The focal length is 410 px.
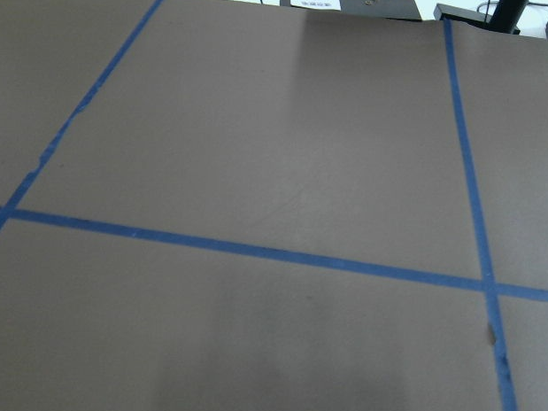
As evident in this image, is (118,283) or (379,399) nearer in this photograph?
(379,399)

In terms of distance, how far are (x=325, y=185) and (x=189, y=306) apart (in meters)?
0.164

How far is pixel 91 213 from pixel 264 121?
0.630 feet

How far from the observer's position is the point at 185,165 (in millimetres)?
389

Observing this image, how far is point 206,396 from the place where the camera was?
26.7 centimetres

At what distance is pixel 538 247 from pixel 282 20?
417 millimetres

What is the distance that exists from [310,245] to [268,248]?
3.5 centimetres

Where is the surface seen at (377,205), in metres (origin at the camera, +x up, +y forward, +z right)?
(0.000, 0.370, 0.094)

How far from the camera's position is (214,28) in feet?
1.765

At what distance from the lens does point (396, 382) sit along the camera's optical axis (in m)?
0.277

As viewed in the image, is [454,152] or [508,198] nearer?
[508,198]

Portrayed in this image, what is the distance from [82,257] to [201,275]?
9.5cm

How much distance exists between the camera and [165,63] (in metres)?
0.486

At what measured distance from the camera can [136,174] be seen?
1.243ft

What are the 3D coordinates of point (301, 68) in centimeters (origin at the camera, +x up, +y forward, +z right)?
(16.5, 49.3, 3.3)

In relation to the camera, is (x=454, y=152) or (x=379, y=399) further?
(x=454, y=152)

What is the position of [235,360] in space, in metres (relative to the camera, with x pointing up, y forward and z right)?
(-0.107, 0.281, -0.026)

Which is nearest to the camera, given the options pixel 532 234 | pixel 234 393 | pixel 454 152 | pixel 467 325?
pixel 234 393

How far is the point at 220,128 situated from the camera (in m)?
0.422

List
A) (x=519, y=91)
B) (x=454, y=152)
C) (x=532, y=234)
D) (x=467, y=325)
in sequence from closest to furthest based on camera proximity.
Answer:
(x=467, y=325), (x=532, y=234), (x=454, y=152), (x=519, y=91)

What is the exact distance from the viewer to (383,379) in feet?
0.912

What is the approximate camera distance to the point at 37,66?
1.544ft

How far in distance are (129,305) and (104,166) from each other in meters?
0.145
